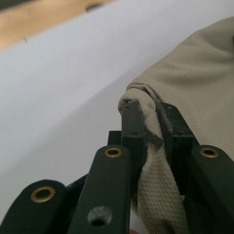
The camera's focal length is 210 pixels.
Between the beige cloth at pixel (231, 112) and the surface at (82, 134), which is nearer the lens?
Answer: The beige cloth at pixel (231, 112) is nearer the lens.
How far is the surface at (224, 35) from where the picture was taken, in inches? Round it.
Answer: 6 in, roughly.
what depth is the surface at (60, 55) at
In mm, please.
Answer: Maybe 239 mm.
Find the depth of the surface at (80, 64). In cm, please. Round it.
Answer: I'd say 23 cm.
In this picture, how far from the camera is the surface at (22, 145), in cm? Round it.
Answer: It's roughly 17 cm from the lens.
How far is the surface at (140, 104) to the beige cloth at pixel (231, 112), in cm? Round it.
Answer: roughly 7 cm
